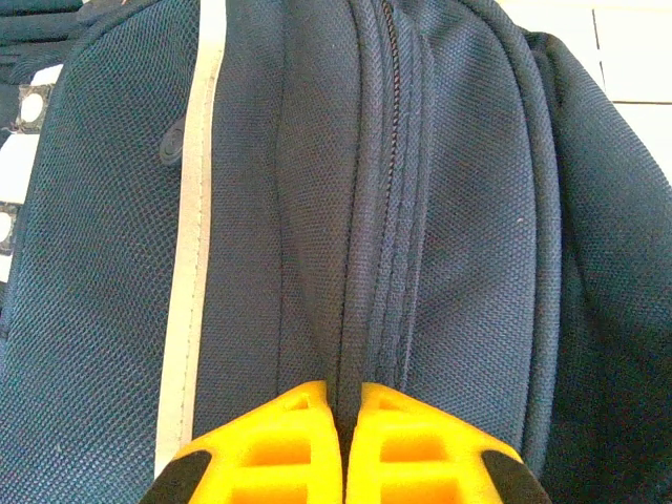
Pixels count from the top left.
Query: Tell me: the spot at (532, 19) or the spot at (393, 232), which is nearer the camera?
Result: spot at (393, 232)
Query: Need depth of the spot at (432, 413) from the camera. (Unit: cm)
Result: 7.6
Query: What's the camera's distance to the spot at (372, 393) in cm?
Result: 8.4
